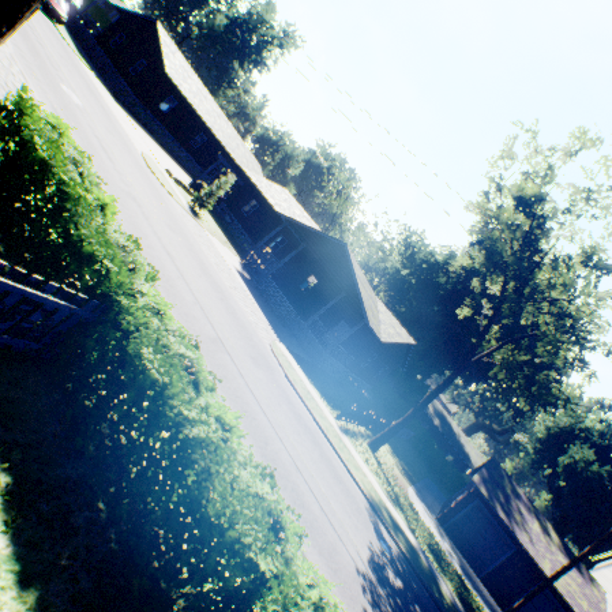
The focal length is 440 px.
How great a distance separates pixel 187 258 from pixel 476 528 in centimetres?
2377

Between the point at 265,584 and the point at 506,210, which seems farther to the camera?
the point at 506,210

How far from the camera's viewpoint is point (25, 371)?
256 inches

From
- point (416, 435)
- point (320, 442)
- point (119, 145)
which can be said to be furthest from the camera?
point (416, 435)

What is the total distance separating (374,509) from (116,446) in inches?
526

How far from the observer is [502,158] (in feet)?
79.3

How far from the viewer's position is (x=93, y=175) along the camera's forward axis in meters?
9.04

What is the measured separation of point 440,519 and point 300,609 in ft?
87.6

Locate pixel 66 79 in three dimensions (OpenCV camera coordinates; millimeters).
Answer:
(-12227, -11670, 23943)

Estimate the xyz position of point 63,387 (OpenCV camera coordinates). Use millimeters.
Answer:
(-3595, 1236, 6920)

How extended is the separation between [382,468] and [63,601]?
2149 cm

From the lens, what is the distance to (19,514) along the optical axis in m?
4.90

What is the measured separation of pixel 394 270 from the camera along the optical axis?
61.4m

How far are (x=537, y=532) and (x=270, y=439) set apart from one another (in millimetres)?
24158

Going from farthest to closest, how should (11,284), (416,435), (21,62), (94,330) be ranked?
1. (416,435)
2. (21,62)
3. (94,330)
4. (11,284)

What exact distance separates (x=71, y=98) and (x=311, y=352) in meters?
20.1

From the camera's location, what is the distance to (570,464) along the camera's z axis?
53.7m

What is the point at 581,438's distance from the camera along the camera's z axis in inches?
2209

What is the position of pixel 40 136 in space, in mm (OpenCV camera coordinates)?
(-4901, -3148, 8690)

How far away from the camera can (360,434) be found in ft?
84.2

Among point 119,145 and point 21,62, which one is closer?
point 21,62

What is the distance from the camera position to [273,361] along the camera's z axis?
1947 centimetres
